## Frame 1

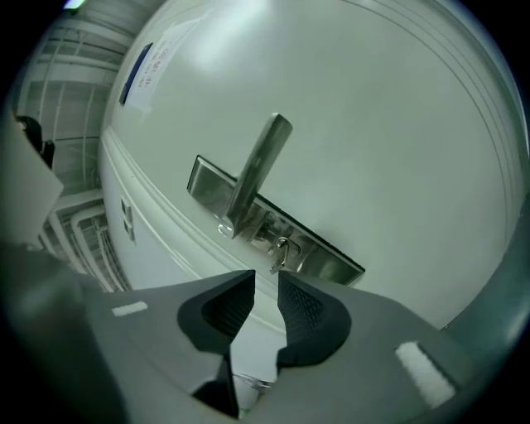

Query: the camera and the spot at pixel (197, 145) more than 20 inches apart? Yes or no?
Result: no
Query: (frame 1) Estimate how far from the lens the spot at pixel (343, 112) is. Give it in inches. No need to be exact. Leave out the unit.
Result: 4
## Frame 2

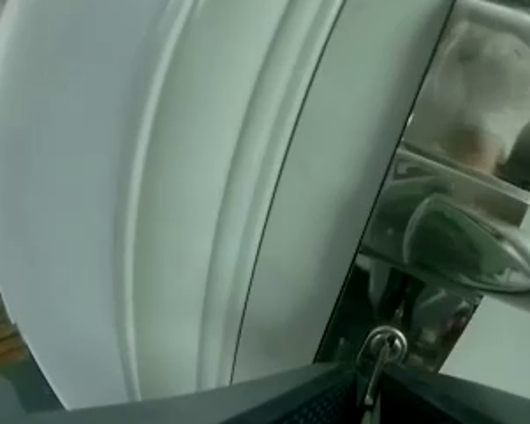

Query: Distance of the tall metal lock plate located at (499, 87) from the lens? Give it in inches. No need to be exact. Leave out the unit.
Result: 3
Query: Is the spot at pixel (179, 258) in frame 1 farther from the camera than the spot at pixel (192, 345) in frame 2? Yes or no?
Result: yes
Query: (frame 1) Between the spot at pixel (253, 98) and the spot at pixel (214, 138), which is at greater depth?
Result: spot at pixel (214, 138)
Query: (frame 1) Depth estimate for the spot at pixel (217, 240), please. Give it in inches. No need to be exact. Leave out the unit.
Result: 9
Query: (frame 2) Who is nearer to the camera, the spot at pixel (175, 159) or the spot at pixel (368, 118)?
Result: spot at pixel (368, 118)
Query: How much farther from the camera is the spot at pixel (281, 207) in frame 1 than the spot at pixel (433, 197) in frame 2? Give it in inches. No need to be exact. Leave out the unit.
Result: 3
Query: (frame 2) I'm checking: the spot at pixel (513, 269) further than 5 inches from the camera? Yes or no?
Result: no
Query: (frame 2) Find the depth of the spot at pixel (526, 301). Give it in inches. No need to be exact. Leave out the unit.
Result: 3
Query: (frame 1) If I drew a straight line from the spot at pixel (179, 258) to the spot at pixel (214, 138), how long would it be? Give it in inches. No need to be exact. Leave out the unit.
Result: 10
